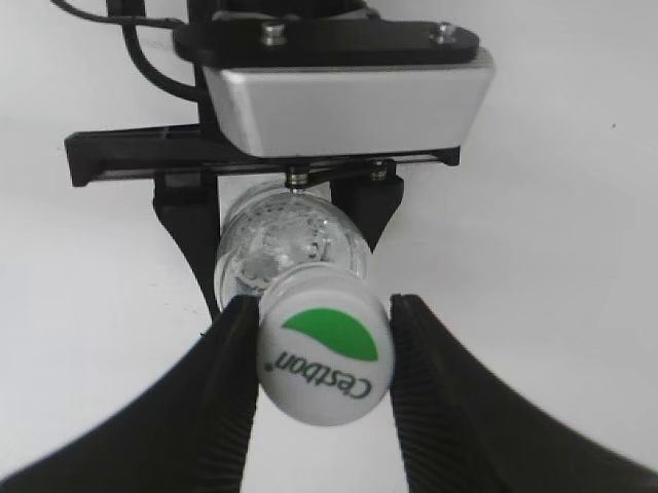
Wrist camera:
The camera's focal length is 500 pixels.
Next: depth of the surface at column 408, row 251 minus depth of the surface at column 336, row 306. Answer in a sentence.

I'd say 19.5 cm.

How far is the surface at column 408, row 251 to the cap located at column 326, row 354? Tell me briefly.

Roughly 20.1 cm in a straight line.

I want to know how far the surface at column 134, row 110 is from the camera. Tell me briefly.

Around 26.6 cm.

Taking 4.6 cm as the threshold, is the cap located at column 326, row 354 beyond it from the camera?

yes

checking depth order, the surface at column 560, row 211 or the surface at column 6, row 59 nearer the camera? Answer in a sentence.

The surface at column 6, row 59 is closer to the camera.

